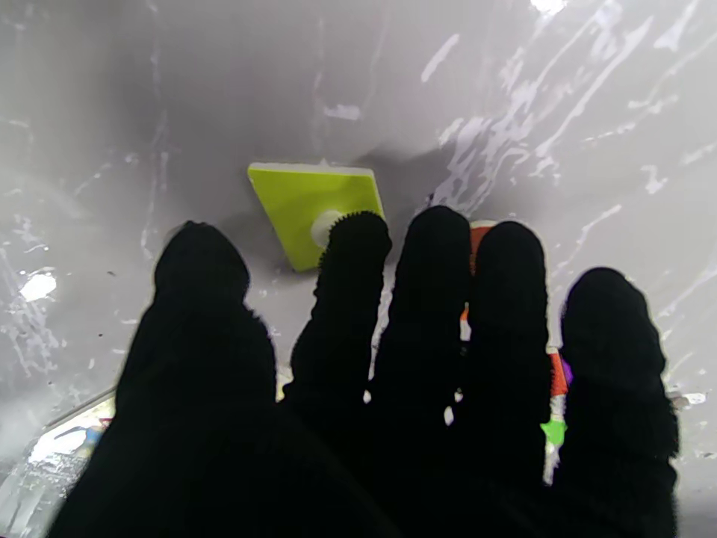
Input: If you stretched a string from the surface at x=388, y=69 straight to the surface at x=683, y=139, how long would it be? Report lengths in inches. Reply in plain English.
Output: Taking depth into account, the surface at x=388, y=69 and the surface at x=683, y=139 are 3.3 in apart.
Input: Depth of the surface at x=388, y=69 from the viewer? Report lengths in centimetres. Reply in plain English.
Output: The surface at x=388, y=69 sits 10.4 cm from the camera.
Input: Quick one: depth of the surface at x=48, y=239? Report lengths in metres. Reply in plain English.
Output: Looking through the camera, the surface at x=48, y=239 is about 0.159 m away.
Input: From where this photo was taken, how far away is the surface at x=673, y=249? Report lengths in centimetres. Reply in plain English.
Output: The surface at x=673, y=249 sits 13.9 cm from the camera.
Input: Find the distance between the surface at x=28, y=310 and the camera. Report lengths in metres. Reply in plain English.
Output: Seen from the camera, the surface at x=28, y=310 lies at a depth of 0.197 m.
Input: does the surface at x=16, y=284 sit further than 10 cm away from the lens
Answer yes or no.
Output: yes
